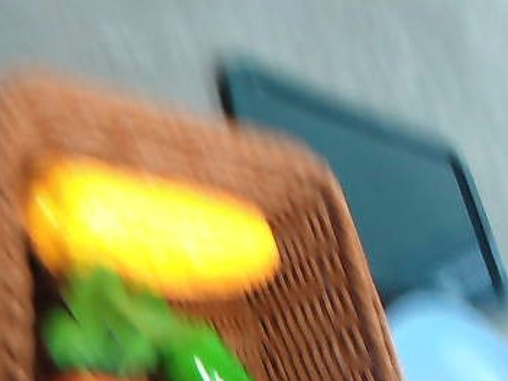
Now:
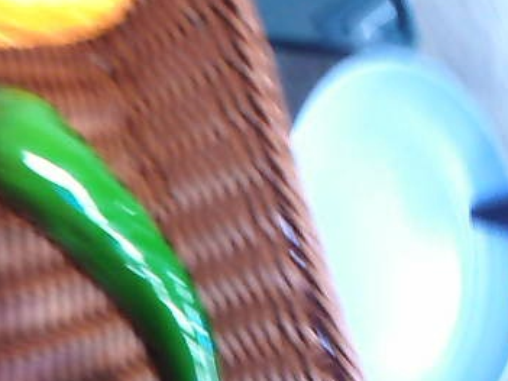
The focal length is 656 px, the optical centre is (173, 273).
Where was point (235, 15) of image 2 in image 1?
[360, 288]
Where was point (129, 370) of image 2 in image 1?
out of view
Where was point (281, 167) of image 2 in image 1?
out of view
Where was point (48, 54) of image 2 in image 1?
[212, 301]
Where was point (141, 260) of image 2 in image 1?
out of view
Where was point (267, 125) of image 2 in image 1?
[382, 368]
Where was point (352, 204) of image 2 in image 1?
out of view
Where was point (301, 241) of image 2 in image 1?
out of view
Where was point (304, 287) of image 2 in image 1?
out of view
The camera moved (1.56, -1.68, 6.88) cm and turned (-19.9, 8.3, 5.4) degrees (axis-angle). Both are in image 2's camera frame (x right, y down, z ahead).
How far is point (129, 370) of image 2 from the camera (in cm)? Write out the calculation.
Same point in image 1: out of view, so can't triangulate
Depth by eye ≈ 24.4 cm
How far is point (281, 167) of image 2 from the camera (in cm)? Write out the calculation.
Same point in image 1: out of view, so can't triangulate
Depth by eye ≈ 24.4 cm
